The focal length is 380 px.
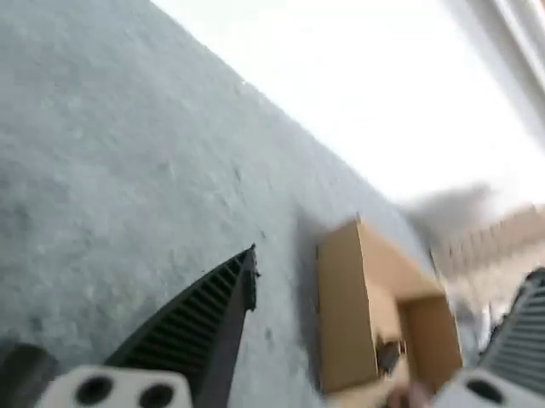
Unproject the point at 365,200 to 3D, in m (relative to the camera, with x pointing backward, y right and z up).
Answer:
(-0.525, 0.128, 0.006)

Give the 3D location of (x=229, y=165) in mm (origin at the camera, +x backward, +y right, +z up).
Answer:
(-329, -37, 34)

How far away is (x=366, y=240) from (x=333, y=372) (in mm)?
130

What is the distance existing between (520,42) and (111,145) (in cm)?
41.1

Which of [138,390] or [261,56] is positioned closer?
[138,390]

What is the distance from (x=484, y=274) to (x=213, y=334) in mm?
529

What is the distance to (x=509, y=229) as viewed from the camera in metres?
0.51

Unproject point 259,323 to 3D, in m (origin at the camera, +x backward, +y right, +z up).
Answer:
(-0.258, -0.009, -0.080)

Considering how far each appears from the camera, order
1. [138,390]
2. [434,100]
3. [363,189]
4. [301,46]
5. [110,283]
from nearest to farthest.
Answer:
[138,390]
[110,283]
[301,46]
[434,100]
[363,189]

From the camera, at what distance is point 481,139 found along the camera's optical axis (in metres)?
0.52

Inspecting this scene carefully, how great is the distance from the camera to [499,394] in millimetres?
67

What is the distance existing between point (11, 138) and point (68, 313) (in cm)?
9.6

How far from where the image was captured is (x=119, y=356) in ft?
0.27

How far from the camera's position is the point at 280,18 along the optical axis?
395mm

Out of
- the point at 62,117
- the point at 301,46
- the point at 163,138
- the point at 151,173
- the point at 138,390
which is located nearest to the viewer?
the point at 138,390

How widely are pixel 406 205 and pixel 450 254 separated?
96mm

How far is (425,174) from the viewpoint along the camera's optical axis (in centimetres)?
55.7

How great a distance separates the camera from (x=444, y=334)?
38.3cm

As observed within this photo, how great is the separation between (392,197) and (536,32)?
276 millimetres

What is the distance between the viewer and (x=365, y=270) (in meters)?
0.39

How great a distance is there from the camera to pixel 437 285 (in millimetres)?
403

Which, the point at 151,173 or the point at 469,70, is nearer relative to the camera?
the point at 151,173
